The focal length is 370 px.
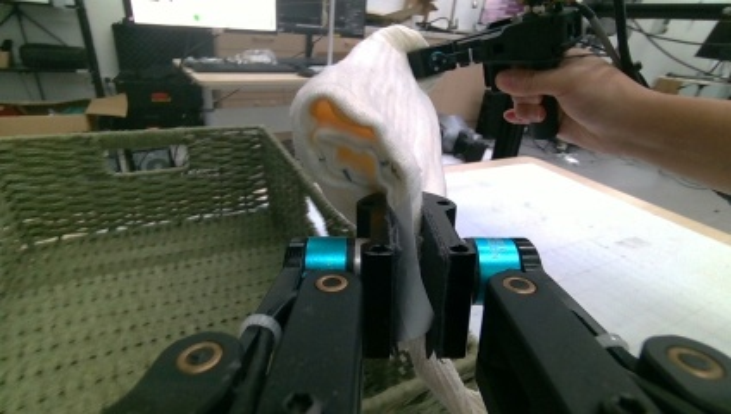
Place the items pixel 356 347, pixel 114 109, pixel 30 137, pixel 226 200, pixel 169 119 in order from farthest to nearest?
pixel 169 119
pixel 114 109
pixel 226 200
pixel 30 137
pixel 356 347

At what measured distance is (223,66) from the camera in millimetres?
1572

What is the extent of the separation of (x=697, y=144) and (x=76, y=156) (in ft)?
1.78

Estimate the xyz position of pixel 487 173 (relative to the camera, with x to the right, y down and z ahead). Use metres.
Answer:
(0.245, -0.064, 0.742)

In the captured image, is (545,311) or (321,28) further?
(321,28)

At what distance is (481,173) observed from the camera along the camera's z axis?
73.9 cm

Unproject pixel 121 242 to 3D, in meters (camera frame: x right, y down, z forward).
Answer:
(-0.261, 0.040, 0.399)

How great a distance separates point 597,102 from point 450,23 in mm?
3404

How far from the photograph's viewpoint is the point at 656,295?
419mm

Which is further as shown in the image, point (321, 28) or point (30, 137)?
point (321, 28)

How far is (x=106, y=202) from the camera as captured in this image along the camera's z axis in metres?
0.41

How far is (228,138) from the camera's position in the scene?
0.44 metres

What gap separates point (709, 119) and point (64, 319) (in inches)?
19.99

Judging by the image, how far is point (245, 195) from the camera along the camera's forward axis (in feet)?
1.55

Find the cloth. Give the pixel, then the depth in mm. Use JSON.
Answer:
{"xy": [380, 130], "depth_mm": 98}

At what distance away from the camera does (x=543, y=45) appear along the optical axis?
28.6 cm

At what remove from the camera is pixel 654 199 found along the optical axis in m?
2.45

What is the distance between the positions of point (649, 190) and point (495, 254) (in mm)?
3210
